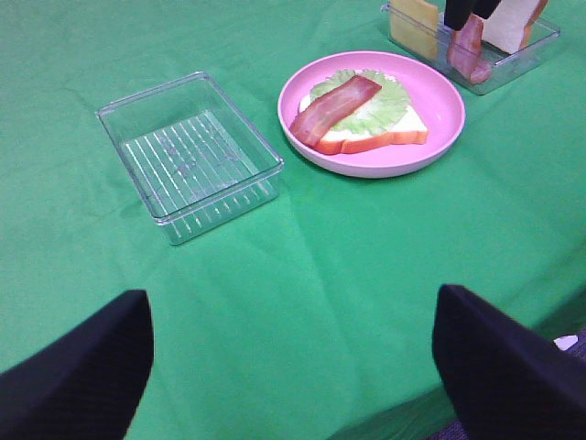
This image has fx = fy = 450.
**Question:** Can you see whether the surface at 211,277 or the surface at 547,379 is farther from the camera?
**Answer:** The surface at 211,277.

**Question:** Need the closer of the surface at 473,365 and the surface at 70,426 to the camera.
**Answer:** The surface at 70,426.

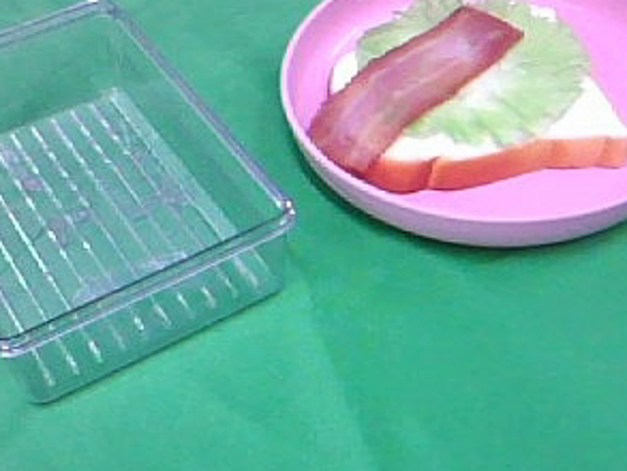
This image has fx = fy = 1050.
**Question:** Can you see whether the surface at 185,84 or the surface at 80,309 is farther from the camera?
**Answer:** The surface at 185,84.

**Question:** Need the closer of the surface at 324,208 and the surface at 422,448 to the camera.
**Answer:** The surface at 422,448.

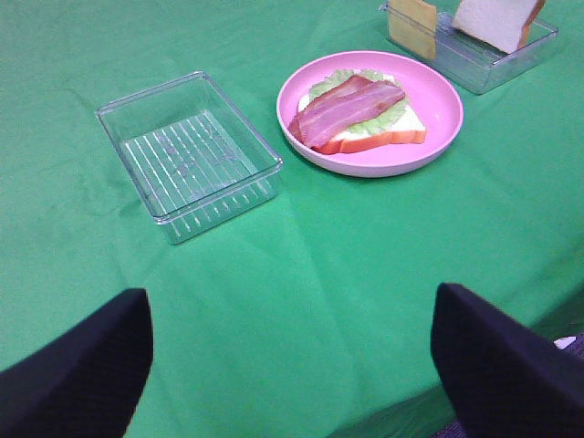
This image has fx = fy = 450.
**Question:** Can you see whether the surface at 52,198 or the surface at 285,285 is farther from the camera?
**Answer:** The surface at 52,198.

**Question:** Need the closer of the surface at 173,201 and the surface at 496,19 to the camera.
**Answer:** The surface at 173,201.

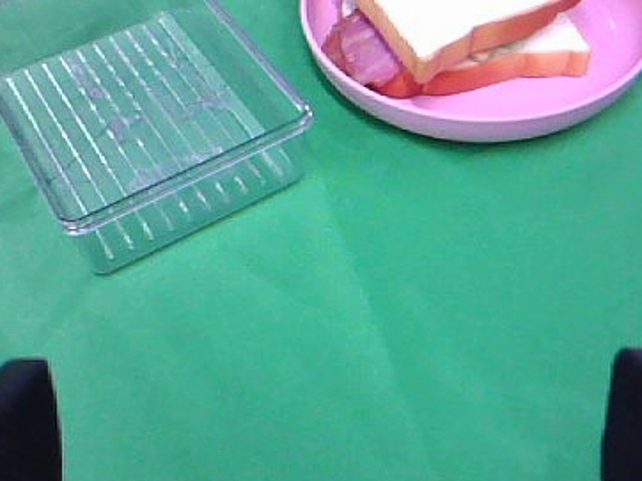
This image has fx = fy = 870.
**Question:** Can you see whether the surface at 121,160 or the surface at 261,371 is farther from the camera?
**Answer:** The surface at 121,160.

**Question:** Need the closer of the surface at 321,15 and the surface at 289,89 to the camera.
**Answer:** The surface at 289,89.

